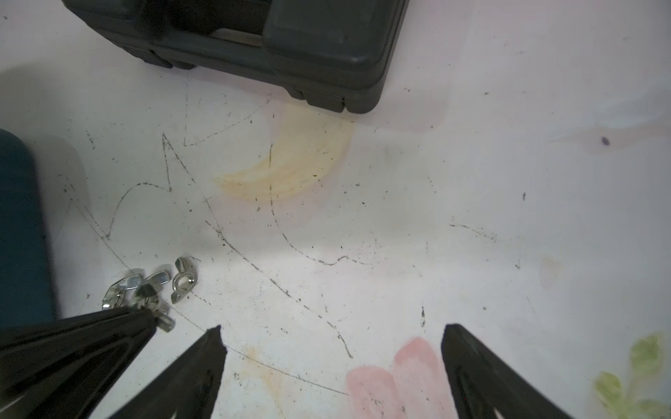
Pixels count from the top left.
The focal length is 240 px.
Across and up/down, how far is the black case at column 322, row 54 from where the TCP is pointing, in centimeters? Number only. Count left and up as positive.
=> [0.6, 9.9]
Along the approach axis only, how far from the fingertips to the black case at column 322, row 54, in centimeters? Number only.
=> 8.5
